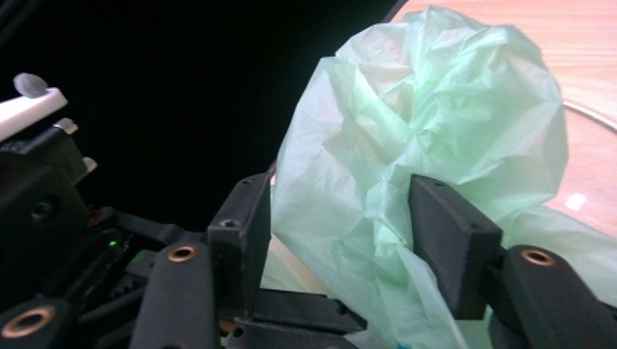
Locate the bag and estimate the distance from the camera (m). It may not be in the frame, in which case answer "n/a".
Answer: (428,124), 0.10 m
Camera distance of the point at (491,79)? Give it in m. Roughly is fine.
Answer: Relative to the camera, the point at (491,79) sits at a depth of 0.09 m.
